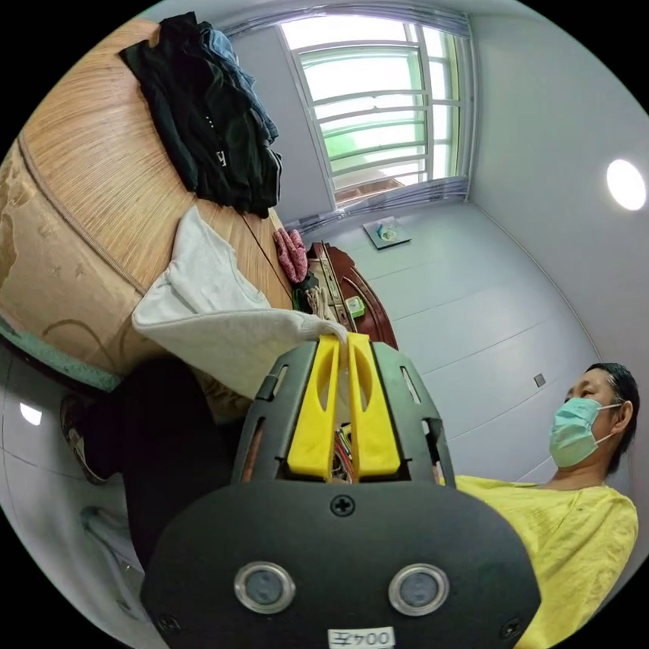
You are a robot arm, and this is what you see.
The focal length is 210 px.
Figure out whether the point at (460,268) or the point at (373,209) is nearer the camera.
the point at (460,268)

Between the point at (467,244) and the point at (380,314), how far is it?
5.5 feet

Which has more distance from the camera: the point at (449,411) or the point at (467,244)?
the point at (467,244)

how far apart the point at (206,184) and the point at (460,268)
8.8 feet

which one is more distant the point at (369,325) or the point at (206,184)
the point at (369,325)

Compute the depth of the point at (380,314) in camera coordinates.
7.4 feet

Distance from the point at (449,411) to the point at (369,325)?
3.9 feet

